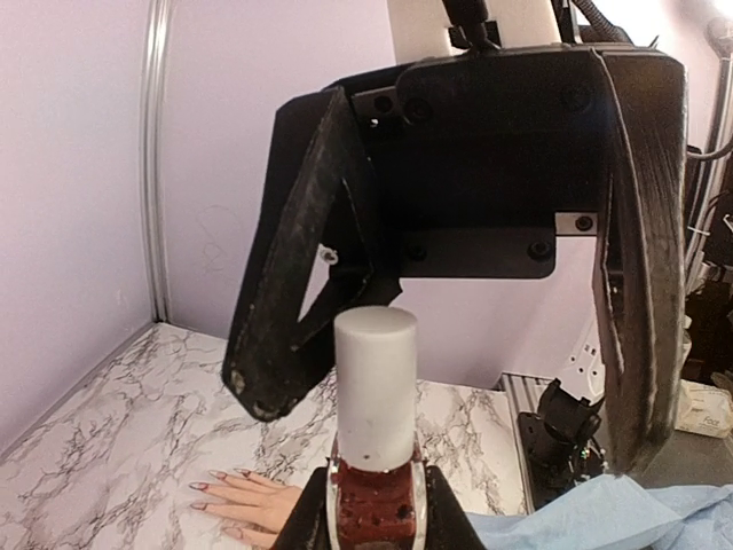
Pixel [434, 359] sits 72.8 centimeters from the camera.
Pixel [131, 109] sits 55.7 centimeters from the camera.
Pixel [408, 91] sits 9.2 centimeters from the camera.
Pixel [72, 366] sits 52.0 centimeters from the camera.
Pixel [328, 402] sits 58.9 centimeters from the camera.
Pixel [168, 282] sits 74.3 centimeters from the camera.
